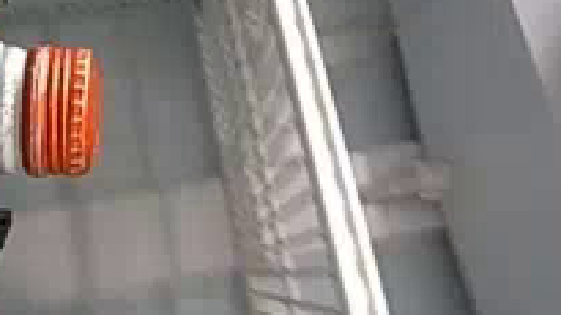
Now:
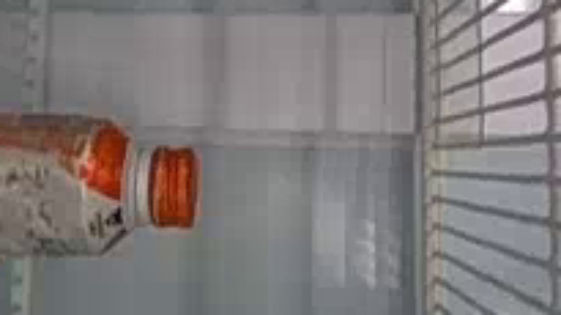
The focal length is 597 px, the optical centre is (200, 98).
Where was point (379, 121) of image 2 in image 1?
[209, 264]
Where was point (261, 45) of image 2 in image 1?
[114, 222]
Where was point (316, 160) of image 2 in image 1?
[170, 302]
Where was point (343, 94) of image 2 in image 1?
[181, 248]
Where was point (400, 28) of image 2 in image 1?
[213, 191]
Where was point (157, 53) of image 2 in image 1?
[34, 244]
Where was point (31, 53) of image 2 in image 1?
out of view
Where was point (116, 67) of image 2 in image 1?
[3, 261]
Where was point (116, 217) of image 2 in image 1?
out of view
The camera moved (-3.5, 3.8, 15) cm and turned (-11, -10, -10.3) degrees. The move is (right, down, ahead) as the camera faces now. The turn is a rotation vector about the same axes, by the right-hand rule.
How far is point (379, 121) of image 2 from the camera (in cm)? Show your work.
Same point in image 1: (209, 264)
Lens distortion: small
With the camera's turn undone = (209, 264) rotated by (11, 10, 10.3) degrees = (293, 155)
Shift in x = 293 − 379 = -86 px
Pixels from centre = 293 − 200 = 93 px
Depth = (focal length × move right − pixels from centre × move ahead) ÷ shift = (597 × (-3.5) − 93 × 15) ÷ (-86) = (-2089.5 − 1395) ÷ (-86) = -3484.5 ÷ (-86) = 40.5 cm
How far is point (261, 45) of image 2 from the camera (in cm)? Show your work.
Same point in image 1: (114, 222)
Lens distortion: small
With the camera's turn undone = (114, 222) rotated by (11, 10, 10.3) degrees = (209, 98)
Shift in y = 98 − 45 = 53 px
Pixels from centre = 98 − 98 = 0 px
Depth = (focal length × move down − pixels from centre × move ahead) ÷ shift = (597 × 3.8 − 0 × 15) ÷ 53 = (2268.6 − 0) ÷ 53 = 2268.6 ÷ 53 = 42.8 cm
